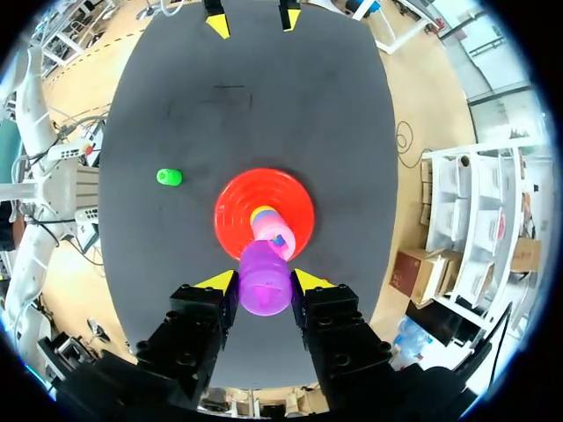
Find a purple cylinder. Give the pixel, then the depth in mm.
(265, 280), 94 millimetres
